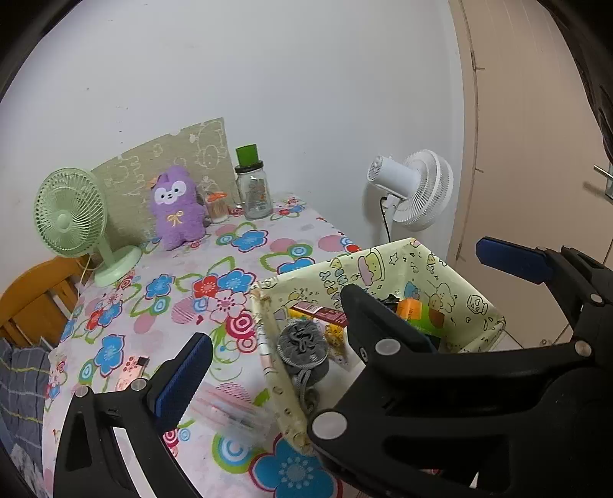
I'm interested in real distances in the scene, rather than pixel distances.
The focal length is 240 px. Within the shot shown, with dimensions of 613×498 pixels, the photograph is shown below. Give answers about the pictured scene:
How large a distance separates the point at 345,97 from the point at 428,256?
0.659 m

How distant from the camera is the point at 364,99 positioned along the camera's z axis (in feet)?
2.079

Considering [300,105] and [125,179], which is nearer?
[125,179]

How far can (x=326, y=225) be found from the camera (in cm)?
51.1

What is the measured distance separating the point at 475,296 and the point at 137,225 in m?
0.789

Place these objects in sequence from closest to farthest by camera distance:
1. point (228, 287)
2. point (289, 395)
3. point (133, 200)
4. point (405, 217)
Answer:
point (289, 395)
point (228, 287)
point (133, 200)
point (405, 217)

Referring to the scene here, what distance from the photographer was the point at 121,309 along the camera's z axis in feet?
1.177

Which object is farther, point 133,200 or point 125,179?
point 133,200

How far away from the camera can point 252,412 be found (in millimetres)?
197

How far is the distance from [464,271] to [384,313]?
136.4 centimetres

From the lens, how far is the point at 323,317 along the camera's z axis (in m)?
0.202

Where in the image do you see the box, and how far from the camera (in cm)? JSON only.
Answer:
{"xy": [383, 264], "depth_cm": 25.7}

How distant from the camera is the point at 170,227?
0.497 metres

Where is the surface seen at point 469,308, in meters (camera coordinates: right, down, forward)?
(0.150, 0.038, 0.183)

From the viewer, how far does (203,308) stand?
0.344 m

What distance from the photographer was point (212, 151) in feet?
1.854

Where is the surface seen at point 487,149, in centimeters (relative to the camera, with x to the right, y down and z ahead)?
(79.4, -52.4, 72.4)

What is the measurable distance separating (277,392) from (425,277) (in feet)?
0.647
